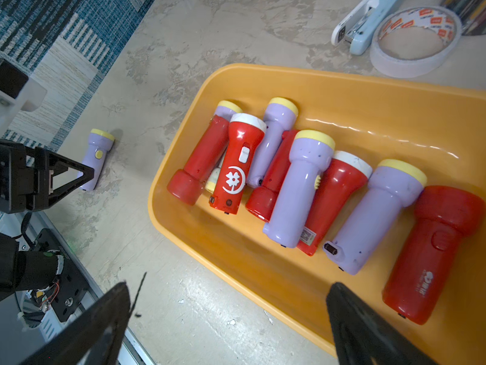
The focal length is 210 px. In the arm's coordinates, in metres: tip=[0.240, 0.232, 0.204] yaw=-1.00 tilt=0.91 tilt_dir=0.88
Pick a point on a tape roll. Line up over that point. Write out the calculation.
Tape roll: at (434, 18)
Spot straight below the gripper: (284, 281)
Error right in the image ≈ 0.227 m
Error up in the image ≈ 0.304 m
Image right, in the arm's axes = (cos(yaw), sin(yaw)) = (cos(-1.00), sin(-1.00)) = (0.540, -0.841)
Image up, in the arm's axes = (-sin(yaw), cos(yaw)) = (0.841, 0.540)
Move = error right × image right + error up × image up = 0.227 × (0.540, -0.841) + 0.304 × (0.841, 0.540) = (0.378, -0.027) m
Target = tip + move = (0.240, 0.232) + (0.378, -0.027) = (0.618, 0.205) m
Distance to move = √(0.378² + (-0.027)²) = 0.379 m
Already lined up (within 0.02 m)? 0.379 ≥ 0.02, so no
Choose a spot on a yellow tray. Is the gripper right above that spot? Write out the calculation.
Yellow tray: at (454, 131)
Spot straight below the gripper: (284, 281)
Error right in the image ≈ 0.192 m
Error up in the image ≈ 0.138 m
Image right, in the arm's axes = (cos(yaw), sin(yaw)) = (cos(-1.00), sin(-1.00)) = (0.540, -0.841)
Image up, in the arm's axes = (-sin(yaw), cos(yaw)) = (0.841, 0.540)
Move = error right × image right + error up × image up = 0.192 × (0.540, -0.841) + 0.138 × (0.841, 0.540) = (0.220, -0.087) m
Target = tip + move = (0.240, 0.232) + (0.220, -0.087) = (0.460, 0.145) m
Distance to move = √(0.220² + (-0.087)²) = 0.237 m
Lined up (within 0.02 m)? 0.237 ≥ 0.02, so no
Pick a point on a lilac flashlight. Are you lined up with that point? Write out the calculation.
Lilac flashlight: at (313, 146)
Spot straight below the gripper: (284, 281)
Error right in the image ≈ 0.052 m
Error up in the image ≈ 0.132 m
Image right, in the arm's axes = (cos(yaw), sin(yaw)) = (cos(-1.00), sin(-1.00)) = (0.540, -0.841)
Image up, in the arm's axes = (-sin(yaw), cos(yaw)) = (0.841, 0.540)
Move = error right × image right + error up × image up = 0.052 × (0.540, -0.841) + 0.132 × (0.841, 0.540) = (0.139, 0.028) m
Target = tip + move = (0.240, 0.232) + (0.139, 0.028) = (0.379, 0.260) m
Distance to move = √(0.139² + 0.028²) = 0.142 m
Lined up (within 0.02 m)? 0.142 ≥ 0.02, so no
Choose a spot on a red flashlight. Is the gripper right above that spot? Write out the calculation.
Red flashlight: at (450, 210)
Spot straight below the gripper: (284, 281)
Error right in the image ≈ 0.161 m
Error up in the image ≈ 0.060 m
Image right, in the arm's axes = (cos(yaw), sin(yaw)) = (cos(-1.00), sin(-1.00)) = (0.540, -0.841)
Image up, in the arm's axes = (-sin(yaw), cos(yaw)) = (0.841, 0.540)
Move = error right × image right + error up × image up = 0.161 × (0.540, -0.841) + 0.060 × (0.841, 0.540) = (0.137, -0.103) m
Target = tip + move = (0.240, 0.232) + (0.137, -0.103) = (0.377, 0.129) m
Distance to move = √(0.137² + (-0.103)²) = 0.171 m
Lined up (within 0.02 m)? 0.171 ≥ 0.02, so no
